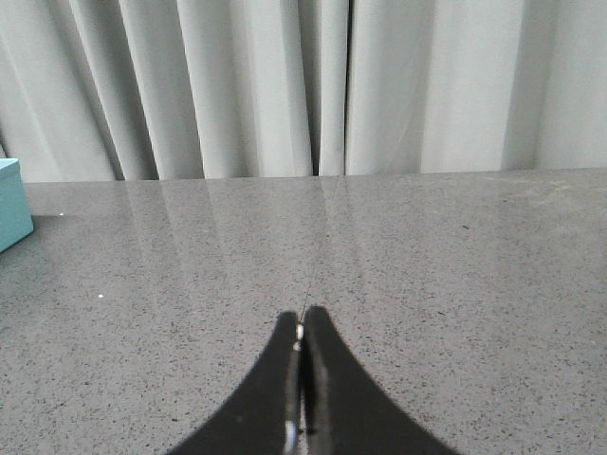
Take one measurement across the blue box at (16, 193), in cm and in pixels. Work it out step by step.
Actual size ≈ 10.7 cm
Endpoints: (16, 159), (16, 241)
Apparent size = 241 - 159 = 82 px
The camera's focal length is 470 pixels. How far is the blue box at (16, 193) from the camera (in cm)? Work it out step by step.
Distance from the camera = focal length * actual size / apparent size = 470 * 10.7 / 82 = 61.3 cm
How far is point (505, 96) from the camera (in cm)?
66.1
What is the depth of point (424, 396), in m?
0.332
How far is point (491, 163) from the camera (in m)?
0.710
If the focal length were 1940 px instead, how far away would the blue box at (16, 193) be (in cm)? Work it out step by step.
Distance from the camera = focal length * actual size / apparent size = 1940 * 10.7 / 82 = 253.1 cm
